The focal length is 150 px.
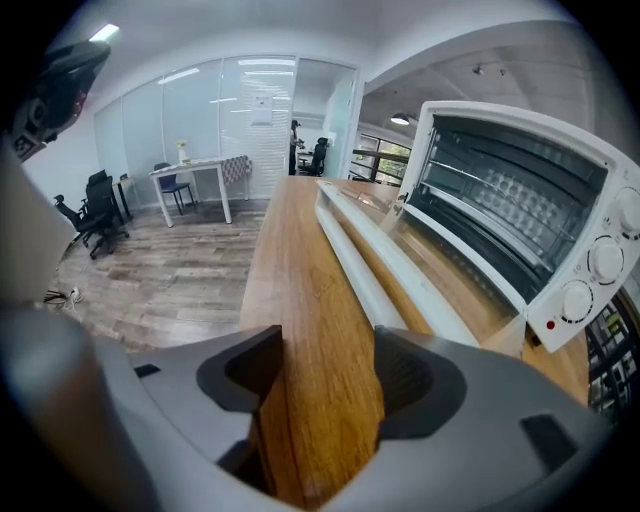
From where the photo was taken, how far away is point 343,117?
2.104m

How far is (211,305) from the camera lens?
87.5 cm

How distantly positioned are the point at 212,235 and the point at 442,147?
200.9 cm

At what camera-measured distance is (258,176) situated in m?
2.304

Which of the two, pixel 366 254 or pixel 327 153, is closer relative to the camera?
pixel 366 254

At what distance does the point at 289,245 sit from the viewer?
20.5 centimetres

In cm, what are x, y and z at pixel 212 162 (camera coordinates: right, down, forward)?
(-118.8, -96.9, 125.8)

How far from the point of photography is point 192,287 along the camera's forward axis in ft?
3.132

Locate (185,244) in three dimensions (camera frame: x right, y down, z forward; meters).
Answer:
(-1.542, -0.094, 1.340)

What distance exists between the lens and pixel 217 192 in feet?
7.490

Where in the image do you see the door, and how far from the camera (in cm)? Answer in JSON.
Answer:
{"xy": [429, 269], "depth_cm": 19.6}

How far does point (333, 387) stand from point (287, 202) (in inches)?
13.34

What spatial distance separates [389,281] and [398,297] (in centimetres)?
2.3

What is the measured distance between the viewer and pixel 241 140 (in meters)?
1.903

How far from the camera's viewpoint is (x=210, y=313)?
0.830 m

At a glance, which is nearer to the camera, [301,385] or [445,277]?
[301,385]

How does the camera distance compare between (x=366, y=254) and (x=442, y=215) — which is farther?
(x=442, y=215)

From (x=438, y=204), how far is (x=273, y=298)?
0.424 metres
